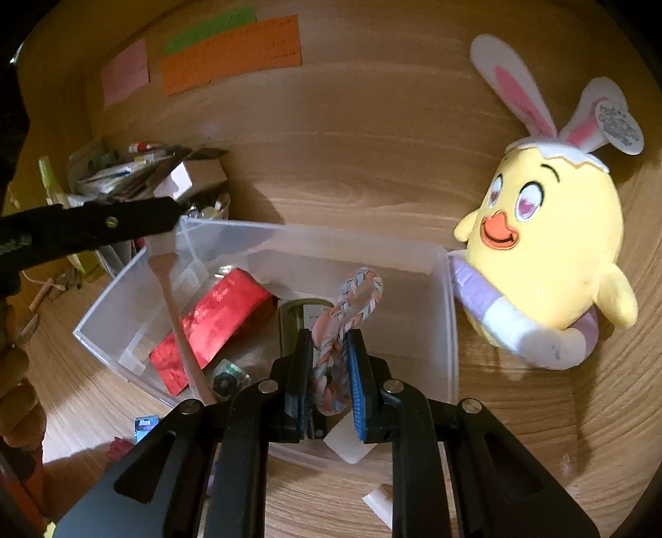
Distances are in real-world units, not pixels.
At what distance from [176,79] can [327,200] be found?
27.5 centimetres

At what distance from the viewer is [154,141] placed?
0.291 meters

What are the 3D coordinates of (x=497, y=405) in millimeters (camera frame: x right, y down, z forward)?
(138, 106, 153)

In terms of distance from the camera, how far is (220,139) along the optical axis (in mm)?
275

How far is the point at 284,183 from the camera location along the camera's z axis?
0.982 feet

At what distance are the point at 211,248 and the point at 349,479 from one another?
242 millimetres

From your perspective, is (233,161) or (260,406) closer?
(260,406)

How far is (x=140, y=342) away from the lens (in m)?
0.190

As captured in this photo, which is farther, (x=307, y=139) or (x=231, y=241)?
(x=307, y=139)

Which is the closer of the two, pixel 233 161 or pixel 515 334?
pixel 515 334

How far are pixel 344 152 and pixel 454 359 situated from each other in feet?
0.757

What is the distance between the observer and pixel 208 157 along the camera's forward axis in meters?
0.275

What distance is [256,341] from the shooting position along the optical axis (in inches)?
8.31

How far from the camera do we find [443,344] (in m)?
0.132

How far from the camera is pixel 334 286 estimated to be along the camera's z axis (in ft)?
0.776

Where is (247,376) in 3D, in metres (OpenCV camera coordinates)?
(-0.059, 0.076, 0.174)

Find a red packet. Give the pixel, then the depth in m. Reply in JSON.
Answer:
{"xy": [210, 327], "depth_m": 0.199}

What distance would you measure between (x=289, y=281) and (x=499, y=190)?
0.204 meters
